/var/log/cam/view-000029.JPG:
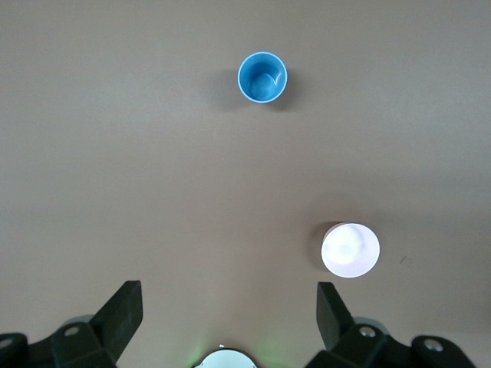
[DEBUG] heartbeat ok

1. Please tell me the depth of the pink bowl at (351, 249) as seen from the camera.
Around 63.6 cm.
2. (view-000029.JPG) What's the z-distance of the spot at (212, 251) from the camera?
Looks like 66.3 cm.
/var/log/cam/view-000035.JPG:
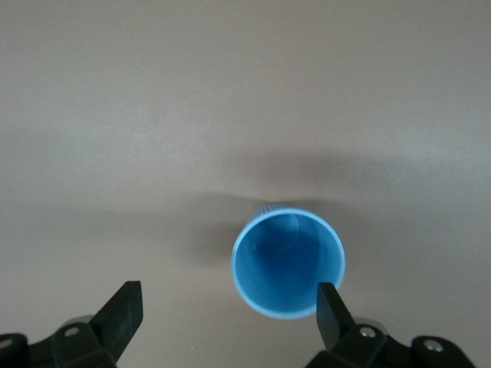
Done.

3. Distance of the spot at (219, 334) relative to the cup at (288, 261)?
Roughly 11.7 cm in a straight line.
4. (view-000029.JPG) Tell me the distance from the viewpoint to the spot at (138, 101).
61.3 cm.
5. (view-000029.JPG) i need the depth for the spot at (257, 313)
The spot at (257, 313) sits about 68.3 cm away.
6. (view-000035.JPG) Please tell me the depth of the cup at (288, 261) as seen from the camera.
It's roughly 29.2 cm from the lens.
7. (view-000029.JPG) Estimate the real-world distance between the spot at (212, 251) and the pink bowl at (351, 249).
About 30.2 cm apart.
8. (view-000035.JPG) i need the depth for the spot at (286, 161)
Maybe 30.6 cm.
